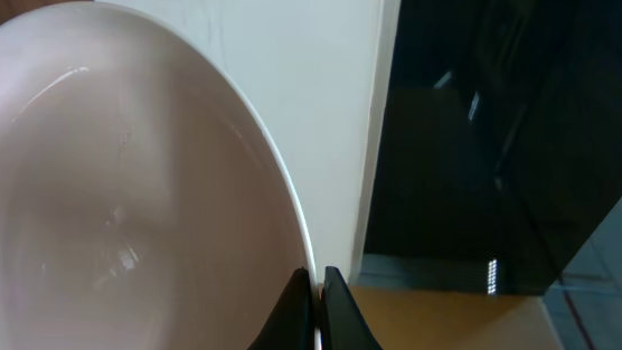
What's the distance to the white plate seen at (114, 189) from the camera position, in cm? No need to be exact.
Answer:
14 cm or so.
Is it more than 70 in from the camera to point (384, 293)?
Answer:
no
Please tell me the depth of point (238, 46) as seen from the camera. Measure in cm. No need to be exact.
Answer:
The depth is 46 cm.
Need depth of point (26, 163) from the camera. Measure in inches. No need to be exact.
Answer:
I'd say 6 in.
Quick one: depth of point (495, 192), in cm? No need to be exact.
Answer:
It's about 82 cm away.
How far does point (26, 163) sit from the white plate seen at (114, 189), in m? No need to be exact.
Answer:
Best guess: 0.04 m.
